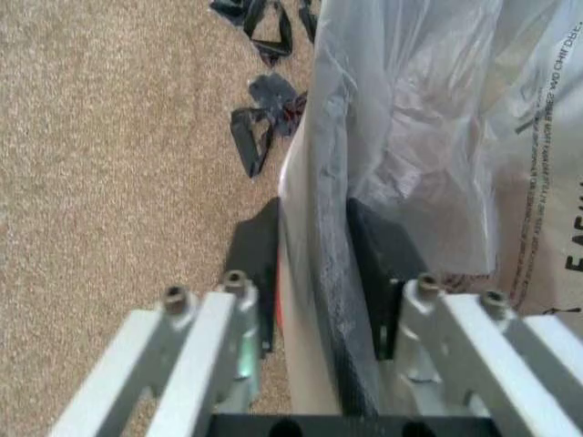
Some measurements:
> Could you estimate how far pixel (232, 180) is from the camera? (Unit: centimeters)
33.5 cm
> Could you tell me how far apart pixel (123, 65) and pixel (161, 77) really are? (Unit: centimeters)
4.1 cm
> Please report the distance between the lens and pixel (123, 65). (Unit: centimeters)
32.6 cm
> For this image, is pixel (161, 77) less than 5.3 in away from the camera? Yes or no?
no
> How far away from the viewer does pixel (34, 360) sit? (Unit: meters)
0.271 m
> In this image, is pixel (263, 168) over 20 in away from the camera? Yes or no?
no
